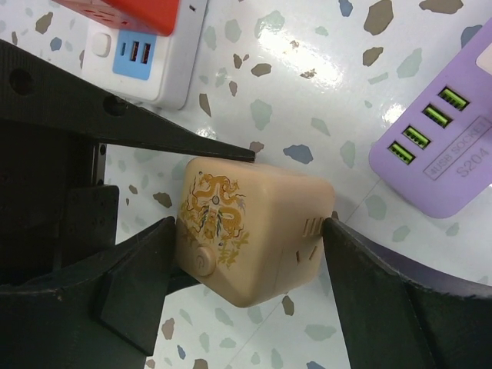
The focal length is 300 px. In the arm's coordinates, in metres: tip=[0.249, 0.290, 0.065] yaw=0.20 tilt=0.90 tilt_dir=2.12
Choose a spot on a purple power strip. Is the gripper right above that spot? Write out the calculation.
Purple power strip: pixel (441, 176)
Spot straight below the gripper: (249, 225)
Offset right in the picture ≈ 0.086 m
Offset up in the picture ≈ 0.024 m
Picture right, in the arm's axes = (cos(yaw), sin(yaw)) = (cos(0.20), sin(0.20)) = (0.980, 0.199)
Picture up, in the arm's axes = (-sin(yaw), cos(yaw)) = (-0.199, 0.980)
Move = offset right * picture right + offset up * picture up = 0.086 * (0.980, 0.199) + 0.024 * (-0.199, 0.980) = (0.080, 0.041) m
Goal = tip + move = (0.249, 0.290) + (0.080, 0.041) = (0.329, 0.331) m
Distance to move = sqrt(0.080^2 + 0.041^2) = 0.090 m
Lined up (within 0.02 m)? 0.090 >= 0.02, so no
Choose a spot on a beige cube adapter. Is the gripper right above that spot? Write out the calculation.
Beige cube adapter: pixel (250, 222)
Spot straight below the gripper: (249, 225)
Offset right in the picture ≈ 0.014 m
Offset up in the picture ≈ 0.007 m
Picture right, in the arm's axes = (cos(yaw), sin(yaw)) = (cos(0.20), sin(0.20)) = (0.980, 0.199)
Picture up, in the arm's axes = (-sin(yaw), cos(yaw)) = (-0.199, 0.980)
Move = offset right * picture right + offset up * picture up = 0.014 * (0.980, 0.199) + 0.007 * (-0.199, 0.980) = (0.012, 0.010) m
Goal = tip + move = (0.249, 0.290) + (0.012, 0.010) = (0.261, 0.300) m
Distance to move = sqrt(0.012^2 + 0.010^2) = 0.016 m
Lined up (within 0.02 m)? 0.016 < 0.02, so yes
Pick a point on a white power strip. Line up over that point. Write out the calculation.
White power strip: pixel (156, 63)
Spot straight below the gripper: (249, 225)
Offset right in the picture ≈ -0.075 m
Offset up in the picture ≈ 0.097 m
Picture right, in the arm's axes = (cos(yaw), sin(yaw)) = (cos(0.20), sin(0.20)) = (0.980, 0.199)
Picture up, in the arm's axes = (-sin(yaw), cos(yaw)) = (-0.199, 0.980)
Move = offset right * picture right + offset up * picture up = -0.075 * (0.980, 0.199) + 0.097 * (-0.199, 0.980) = (-0.093, 0.080) m
Goal = tip + move = (0.249, 0.290) + (-0.093, 0.080) = (0.156, 0.370) m
Distance to move = sqrt((-0.093)^2 + 0.080^2) = 0.123 m
Lined up before moving (within 0.02 m)? 0.123 >= 0.02, so no
